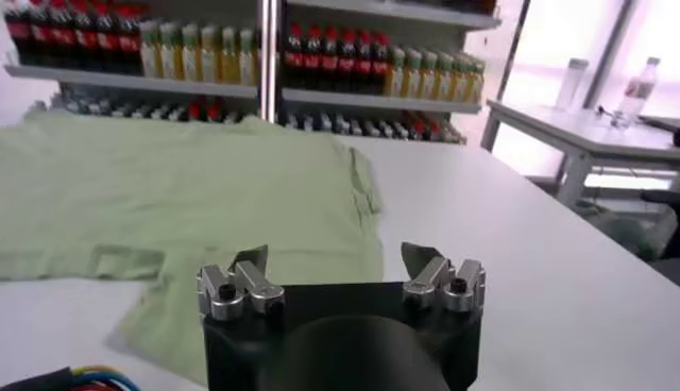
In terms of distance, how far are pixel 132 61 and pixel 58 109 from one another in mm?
343

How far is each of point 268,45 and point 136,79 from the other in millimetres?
520

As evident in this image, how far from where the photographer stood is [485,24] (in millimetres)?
1421

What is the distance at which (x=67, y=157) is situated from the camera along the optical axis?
503mm

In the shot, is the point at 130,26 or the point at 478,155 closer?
the point at 478,155

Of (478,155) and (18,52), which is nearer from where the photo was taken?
(478,155)

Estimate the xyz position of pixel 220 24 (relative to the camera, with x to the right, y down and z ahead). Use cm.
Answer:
(-54.6, -76.2, 153.1)

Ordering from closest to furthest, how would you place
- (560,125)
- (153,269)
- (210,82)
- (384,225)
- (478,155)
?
1. (153,269)
2. (384,225)
3. (478,155)
4. (560,125)
5. (210,82)

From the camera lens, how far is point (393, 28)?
163.9cm

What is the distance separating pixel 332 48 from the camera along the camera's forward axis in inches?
54.88

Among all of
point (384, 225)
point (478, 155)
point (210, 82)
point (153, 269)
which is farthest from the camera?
point (210, 82)

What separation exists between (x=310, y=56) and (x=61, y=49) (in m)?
0.900

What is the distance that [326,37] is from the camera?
54.52 inches

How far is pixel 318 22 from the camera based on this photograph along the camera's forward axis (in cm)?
156.2

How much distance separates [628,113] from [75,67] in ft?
6.226

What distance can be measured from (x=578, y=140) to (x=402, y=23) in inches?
40.64

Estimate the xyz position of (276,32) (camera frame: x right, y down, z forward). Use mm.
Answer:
(-240, -590, 1242)

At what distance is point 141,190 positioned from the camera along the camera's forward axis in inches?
17.49

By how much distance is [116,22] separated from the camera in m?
1.243

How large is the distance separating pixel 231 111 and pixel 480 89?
1.108 m

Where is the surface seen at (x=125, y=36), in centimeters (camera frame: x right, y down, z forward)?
(-79.8, -58.7, 126.2)

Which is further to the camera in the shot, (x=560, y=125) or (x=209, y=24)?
(x=209, y=24)

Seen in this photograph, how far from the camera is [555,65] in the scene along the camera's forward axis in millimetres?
2028
